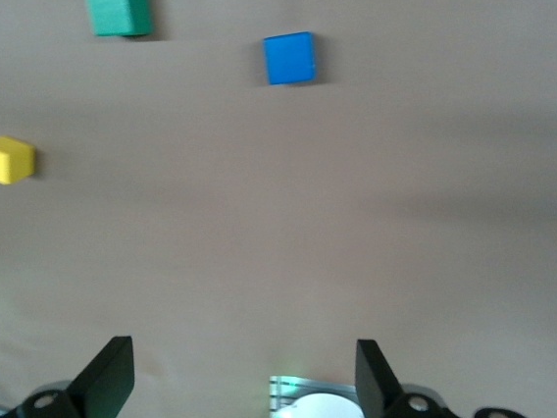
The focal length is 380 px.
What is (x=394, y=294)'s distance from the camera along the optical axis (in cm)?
57.2

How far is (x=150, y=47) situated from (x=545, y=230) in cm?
55.8

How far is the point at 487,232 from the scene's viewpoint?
0.51 metres

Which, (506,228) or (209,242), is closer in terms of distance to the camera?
(506,228)

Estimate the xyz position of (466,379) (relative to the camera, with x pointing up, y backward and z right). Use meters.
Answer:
(-0.279, -0.620, 0.308)

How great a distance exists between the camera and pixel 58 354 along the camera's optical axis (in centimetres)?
76.6

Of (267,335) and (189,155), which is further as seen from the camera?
(267,335)

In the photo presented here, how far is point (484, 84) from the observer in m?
0.43

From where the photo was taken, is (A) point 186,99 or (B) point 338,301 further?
(B) point 338,301

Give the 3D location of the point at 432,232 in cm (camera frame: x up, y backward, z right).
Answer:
(-3.1, -51.8, 21.0)

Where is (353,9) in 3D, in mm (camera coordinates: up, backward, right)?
(222, -421, 83)

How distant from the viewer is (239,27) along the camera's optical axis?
447mm

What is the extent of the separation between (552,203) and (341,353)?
38.2 centimetres

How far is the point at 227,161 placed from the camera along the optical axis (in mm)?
523

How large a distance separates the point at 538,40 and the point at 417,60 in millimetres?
124

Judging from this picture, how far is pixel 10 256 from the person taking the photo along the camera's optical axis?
26.35 inches

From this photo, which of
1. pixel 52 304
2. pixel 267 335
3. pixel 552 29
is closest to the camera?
pixel 552 29

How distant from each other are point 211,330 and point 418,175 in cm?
43.2

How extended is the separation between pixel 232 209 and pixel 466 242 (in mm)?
327

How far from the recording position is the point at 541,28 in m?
0.40

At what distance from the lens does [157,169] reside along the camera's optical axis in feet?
1.79

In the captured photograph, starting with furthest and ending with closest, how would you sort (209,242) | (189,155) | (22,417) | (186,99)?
(209,242)
(189,155)
(186,99)
(22,417)

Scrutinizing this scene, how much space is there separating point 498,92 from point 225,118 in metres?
0.33
